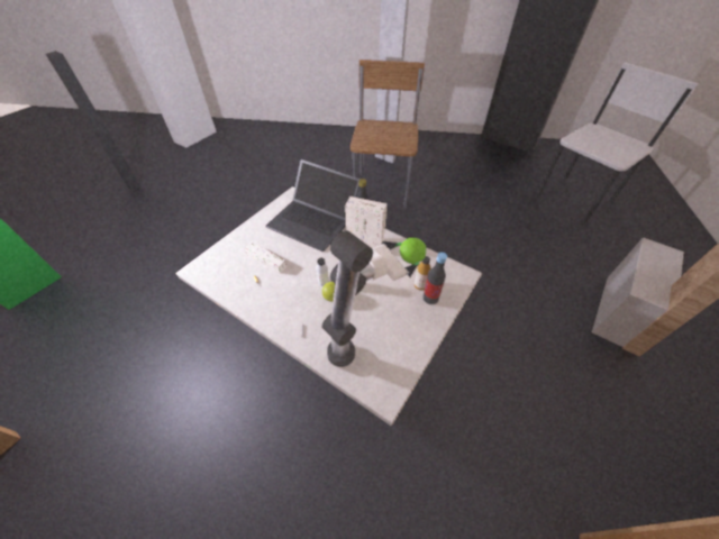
7 ft — is the bottle @ 435,281 closer than that to the camera?
Yes.

Find the depth of the box @ 366,220. (in feet) Roughly is fine.
Its depth is about 4 ft.

I'd like the distance from the camera to the surface at 282,234. (in feet) Roughly is fine.
Roughly 5 ft.

From this vantage point, how far off is the laptop @ 316,207 in feet? Roughly is fine.
5 ft, roughly.

Depth reading at the surface at 325,282 in feet? Roughly is fine.
Around 4 ft.

What depth would a depth sensor at the camera report for the surface at 411,281 in feet? Roughly is fine.
Roughly 4 ft from the viewpoint.

